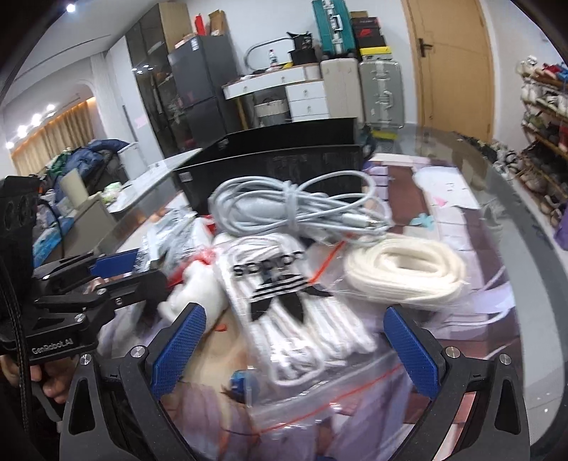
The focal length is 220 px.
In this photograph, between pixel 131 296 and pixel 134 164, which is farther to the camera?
pixel 134 164

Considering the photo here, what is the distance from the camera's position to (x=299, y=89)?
154.6cm

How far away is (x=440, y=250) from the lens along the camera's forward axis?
0.121 metres

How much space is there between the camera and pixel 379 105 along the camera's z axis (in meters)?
1.399

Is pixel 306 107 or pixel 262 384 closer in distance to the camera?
pixel 262 384

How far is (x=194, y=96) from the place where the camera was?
1748 mm

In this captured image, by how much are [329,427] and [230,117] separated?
247.3 cm

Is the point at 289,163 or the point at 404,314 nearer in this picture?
the point at 404,314

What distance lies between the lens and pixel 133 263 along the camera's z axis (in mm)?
155

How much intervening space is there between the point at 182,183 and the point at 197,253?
0.094 meters

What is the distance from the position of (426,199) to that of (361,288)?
0.495 feet

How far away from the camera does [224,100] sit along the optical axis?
5.952ft

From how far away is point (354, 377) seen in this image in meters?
0.090

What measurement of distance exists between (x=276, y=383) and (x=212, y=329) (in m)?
0.070

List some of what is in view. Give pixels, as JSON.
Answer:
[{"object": "cream rope coil", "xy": [405, 270]}, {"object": "grey cable coil", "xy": [295, 209]}]

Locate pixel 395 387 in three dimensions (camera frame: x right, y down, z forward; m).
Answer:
(0.052, 0.074, 0.087)

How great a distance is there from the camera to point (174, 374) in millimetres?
67

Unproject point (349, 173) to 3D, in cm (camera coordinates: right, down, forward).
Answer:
(3.9, -5.1, 14.5)
